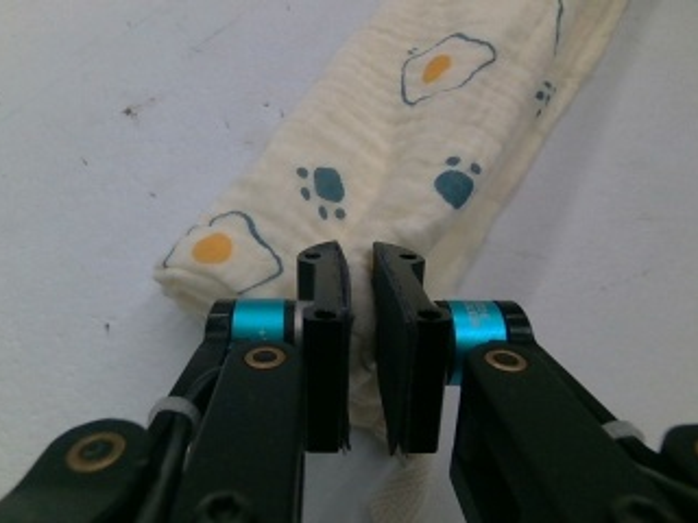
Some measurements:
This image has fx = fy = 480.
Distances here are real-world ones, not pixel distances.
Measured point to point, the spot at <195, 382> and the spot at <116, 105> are 14.7 centimeters apart.
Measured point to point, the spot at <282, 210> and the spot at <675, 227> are 11.8 centimeters apart.
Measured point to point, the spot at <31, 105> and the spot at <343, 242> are 14.5 centimeters apart.
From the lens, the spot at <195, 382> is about 7.0 centimeters away.
